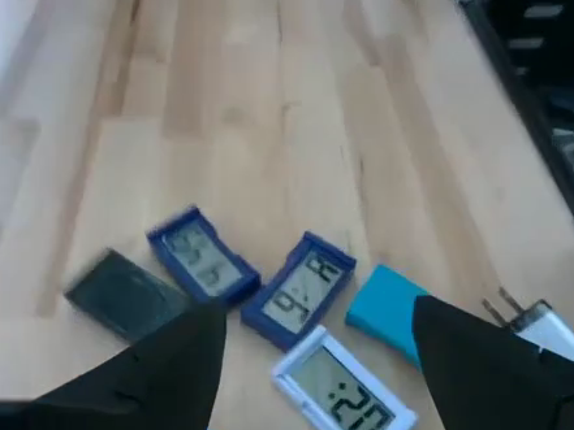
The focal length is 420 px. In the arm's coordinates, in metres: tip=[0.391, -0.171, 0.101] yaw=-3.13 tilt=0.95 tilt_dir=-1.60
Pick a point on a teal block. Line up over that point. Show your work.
Teal block: pixel (388, 312)
Spot straight below the gripper: (295, 402)
Offset right in the picture ≈ 0.049 m
Offset up in the picture ≈ 0.043 m
Picture right, in the arm's axes = (cos(yaw), sin(yaw)) = (cos(-3.13), sin(-3.13)) = (-1.000, -0.012)
Picture up, in the arm's axes = (-sin(yaw), cos(yaw)) = (0.012, -1.000)
Move = offset right × picture right + offset up × picture up = 0.049 × (-1.000, -0.012) + 0.043 × (0.012, -1.000) = (-0.048, -0.044) m
New position = tip + move = (0.391, -0.171) + (-0.048, -0.044) = (0.343, -0.215) m
Distance to move = √((-0.048)² + (-0.044)²) = 0.065 m
Lined up before the move (within 0.02 m)? 0.065 ≥ 0.02, so no
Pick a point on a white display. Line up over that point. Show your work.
White display: pixel (340, 405)
Spot straight below the gripper: (295, 402)
Offset right in the picture ≈ 0.021 m
Offset up in the picture ≈ -0.001 m
Picture right, in the arm's axes = (cos(yaw), sin(yaw)) = (cos(-3.13), sin(-3.13)) = (-1.000, -0.012)
Picture up, in the arm's axes = (-sin(yaw), cos(yaw)) = (0.012, -1.000)
Move = offset right × picture right + offset up × picture up = 0.021 × (-1.000, -0.012) + (-0.001) × (0.012, -1.000) = (-0.021, 0.001) m
New position = tip + move = (0.391, -0.171) + (-0.021, 0.001) = (0.370, -0.170) m
Distance to move = √((-0.021)² + 0.001²) = 0.021 m
Lined up before the move (within 0.02 m)? 0.021 ≥ 0.02, so no
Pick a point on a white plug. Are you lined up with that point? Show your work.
White plug: pixel (542, 330)
Spot straight below the gripper: (295, 402)
Offset right in the picture ≈ 0.118 m
Offset up in the picture ≈ 0.030 m
Picture right, in the arm's axes = (cos(yaw), sin(yaw)) = (cos(-3.13), sin(-3.13)) = (-1.000, -0.012)
Picture up, in the arm's axes = (-sin(yaw), cos(yaw)) = (0.012, -1.000)
Move = offset right × picture right + offset up × picture up = 0.118 × (-1.000, -0.012) + 0.030 × (0.012, -1.000) = (-0.118, -0.031) m
New position = tip + move = (0.391, -0.171) + (-0.118, -0.031) = (0.273, -0.202) m
Distance to move = √((-0.118)² + (-0.031)²) = 0.122 m
Lined up (within 0.02 m)? 0.122 ≥ 0.02, so no
